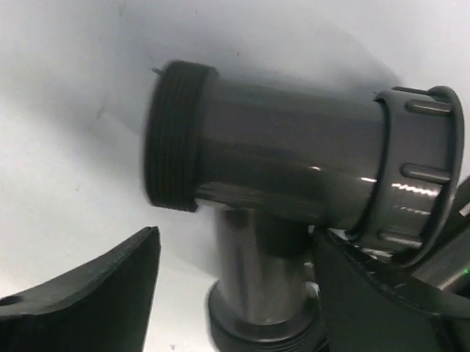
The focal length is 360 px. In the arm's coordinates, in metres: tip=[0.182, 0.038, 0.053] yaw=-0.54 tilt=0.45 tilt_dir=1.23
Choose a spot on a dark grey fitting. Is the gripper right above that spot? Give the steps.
Dark grey fitting: at (368, 170)
Where the gripper would land: (235, 235)
Offset right in the picture ≈ 0.045 m
Offset up in the picture ≈ 0.035 m
Picture right, in the arm's axes = (cos(yaw), sin(yaw)) = (cos(-0.54), sin(-0.54)) = (0.858, -0.514)
Picture up, in the arm's axes = (-sin(yaw), cos(yaw)) = (0.514, 0.858)
Move = offset right · picture right + offset up · picture up = 0.045 · (0.858, -0.514) + 0.035 · (0.514, 0.858) = (0.057, 0.007) m
Goal = tip + move = (0.182, 0.038) + (0.057, 0.007) = (0.239, 0.045) m
Distance to move = √(0.057² + 0.007²) = 0.057 m
Lined up (within 0.02 m)? 0.057 ≥ 0.02, so no
